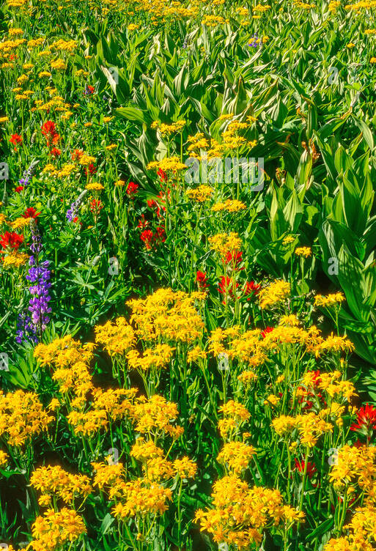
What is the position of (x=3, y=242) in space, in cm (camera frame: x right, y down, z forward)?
(-97, -18, 291)

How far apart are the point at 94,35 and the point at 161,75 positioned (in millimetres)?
1847

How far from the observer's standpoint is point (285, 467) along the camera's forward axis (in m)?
2.18

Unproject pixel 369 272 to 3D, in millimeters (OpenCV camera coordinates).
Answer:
(987, -20, 2890)

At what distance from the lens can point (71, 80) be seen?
5705 millimetres

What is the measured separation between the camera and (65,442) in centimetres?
263

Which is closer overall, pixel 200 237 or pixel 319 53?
pixel 200 237

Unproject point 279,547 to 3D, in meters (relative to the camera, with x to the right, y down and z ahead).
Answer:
(0.34, 1.00, 2.12)

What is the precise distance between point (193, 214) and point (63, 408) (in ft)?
4.85

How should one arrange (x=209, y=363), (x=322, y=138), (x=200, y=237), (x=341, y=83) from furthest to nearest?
(x=341, y=83)
(x=322, y=138)
(x=200, y=237)
(x=209, y=363)

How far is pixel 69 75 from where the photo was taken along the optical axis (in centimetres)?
602

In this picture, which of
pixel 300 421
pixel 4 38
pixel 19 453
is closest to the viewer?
pixel 300 421

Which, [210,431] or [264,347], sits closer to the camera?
[264,347]

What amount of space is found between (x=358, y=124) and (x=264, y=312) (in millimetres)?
2096

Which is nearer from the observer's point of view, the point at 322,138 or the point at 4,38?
the point at 322,138

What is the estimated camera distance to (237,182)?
3522 millimetres

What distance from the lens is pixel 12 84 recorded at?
5.56 metres

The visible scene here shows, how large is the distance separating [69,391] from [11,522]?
1.83ft

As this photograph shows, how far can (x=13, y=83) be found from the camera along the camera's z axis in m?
5.61

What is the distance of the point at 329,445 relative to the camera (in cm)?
211

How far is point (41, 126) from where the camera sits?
4.69 metres

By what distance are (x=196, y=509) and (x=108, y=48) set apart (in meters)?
5.49

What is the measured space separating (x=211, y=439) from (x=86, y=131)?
115 inches
